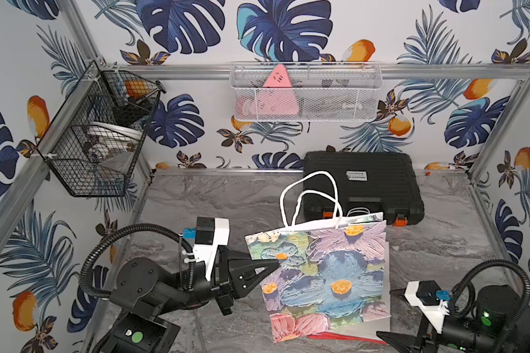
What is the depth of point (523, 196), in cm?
101.3
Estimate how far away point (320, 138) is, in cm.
118.0
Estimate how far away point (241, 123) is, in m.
1.131
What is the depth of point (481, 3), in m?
0.831
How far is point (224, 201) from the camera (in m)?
1.157
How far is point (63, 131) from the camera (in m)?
0.771
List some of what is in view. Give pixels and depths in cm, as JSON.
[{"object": "pink triangle item", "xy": [277, 97], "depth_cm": 90.8}, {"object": "black wire basket", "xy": [93, 147], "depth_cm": 85.0}]
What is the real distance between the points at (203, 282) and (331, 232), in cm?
20.8
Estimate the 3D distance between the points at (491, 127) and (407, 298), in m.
0.765
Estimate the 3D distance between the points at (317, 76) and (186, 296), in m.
0.695
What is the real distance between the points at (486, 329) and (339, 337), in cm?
41.5
